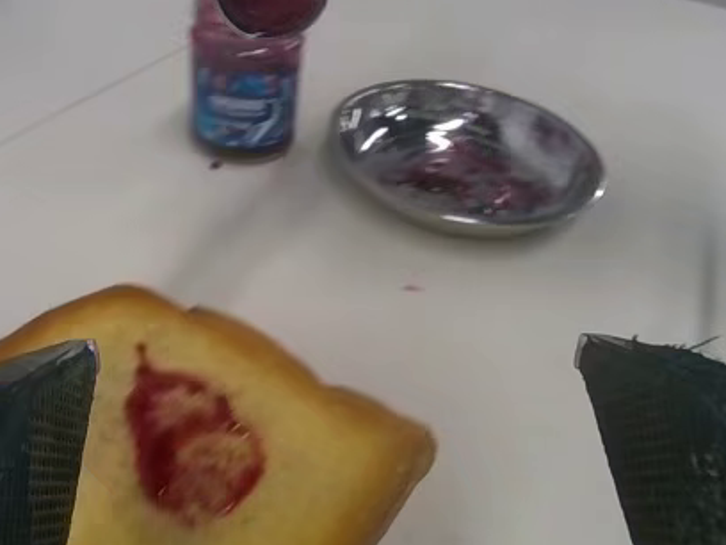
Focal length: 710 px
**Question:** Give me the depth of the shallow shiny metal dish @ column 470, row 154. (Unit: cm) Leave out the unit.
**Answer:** 40.2

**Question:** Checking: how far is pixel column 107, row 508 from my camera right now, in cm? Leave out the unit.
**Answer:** 18.6

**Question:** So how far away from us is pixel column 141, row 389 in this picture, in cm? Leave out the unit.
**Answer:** 21.8

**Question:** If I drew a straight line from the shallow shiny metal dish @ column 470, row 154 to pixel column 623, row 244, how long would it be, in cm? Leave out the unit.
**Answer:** 9.4

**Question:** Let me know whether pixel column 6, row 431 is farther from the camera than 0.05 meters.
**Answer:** yep

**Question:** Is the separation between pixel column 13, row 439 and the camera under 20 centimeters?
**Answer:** yep

